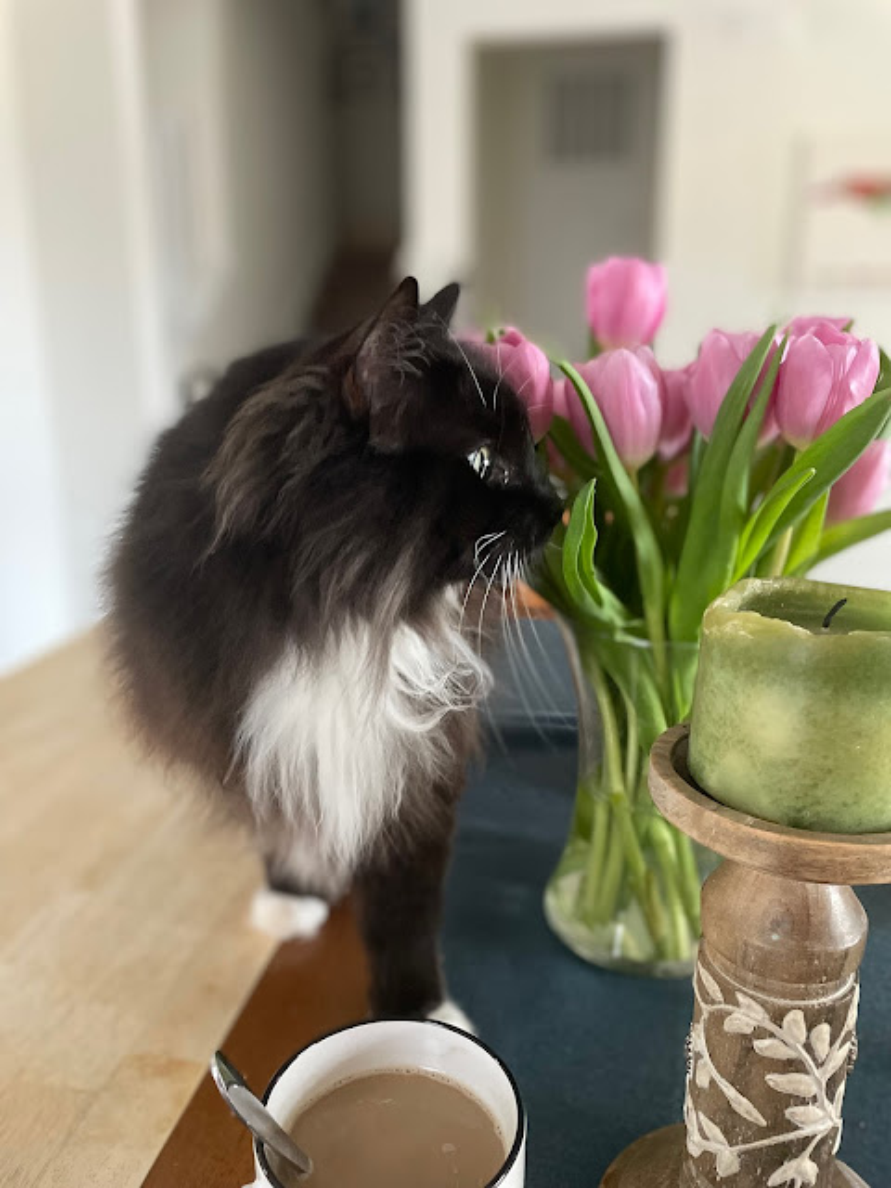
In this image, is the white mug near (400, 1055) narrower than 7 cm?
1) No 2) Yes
1) No
